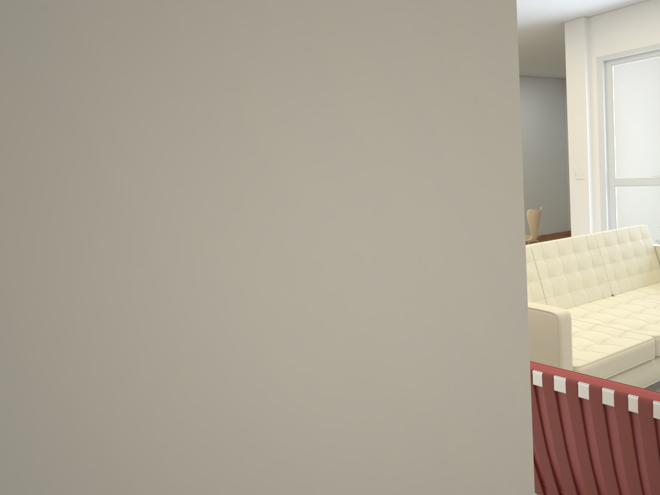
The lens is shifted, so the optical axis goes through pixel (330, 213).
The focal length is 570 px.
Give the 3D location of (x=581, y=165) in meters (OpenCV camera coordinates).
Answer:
(3.03, -0.58, 6.87)

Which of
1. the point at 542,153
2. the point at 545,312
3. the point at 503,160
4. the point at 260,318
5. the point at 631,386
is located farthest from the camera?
the point at 542,153

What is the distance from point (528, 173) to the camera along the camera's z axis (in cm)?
1104

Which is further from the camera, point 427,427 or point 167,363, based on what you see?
point 427,427

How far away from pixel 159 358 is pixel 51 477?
9 cm

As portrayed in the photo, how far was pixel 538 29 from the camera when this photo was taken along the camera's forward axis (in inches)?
284

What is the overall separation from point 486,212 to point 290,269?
209 mm

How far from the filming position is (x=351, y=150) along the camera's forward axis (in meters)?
0.44

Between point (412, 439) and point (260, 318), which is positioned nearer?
point (260, 318)

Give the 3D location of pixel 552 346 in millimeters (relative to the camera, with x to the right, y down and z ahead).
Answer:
(1145, 682, 2933)

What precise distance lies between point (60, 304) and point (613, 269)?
15.8 ft

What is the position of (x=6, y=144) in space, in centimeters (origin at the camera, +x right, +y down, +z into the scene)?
(-18, -4, 31)

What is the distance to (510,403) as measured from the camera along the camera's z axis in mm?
544

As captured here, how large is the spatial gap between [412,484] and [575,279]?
4143mm

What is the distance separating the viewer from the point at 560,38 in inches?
307

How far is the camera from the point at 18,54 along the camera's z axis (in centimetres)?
31

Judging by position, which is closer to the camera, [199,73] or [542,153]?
[199,73]

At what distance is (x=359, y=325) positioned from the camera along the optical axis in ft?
1.46

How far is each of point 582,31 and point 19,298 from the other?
7.45 m

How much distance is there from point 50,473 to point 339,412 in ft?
0.65

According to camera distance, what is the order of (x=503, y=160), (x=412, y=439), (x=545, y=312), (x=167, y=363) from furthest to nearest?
(x=545, y=312) → (x=503, y=160) → (x=412, y=439) → (x=167, y=363)

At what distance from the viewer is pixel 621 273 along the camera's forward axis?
454cm

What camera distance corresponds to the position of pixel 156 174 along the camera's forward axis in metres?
0.36
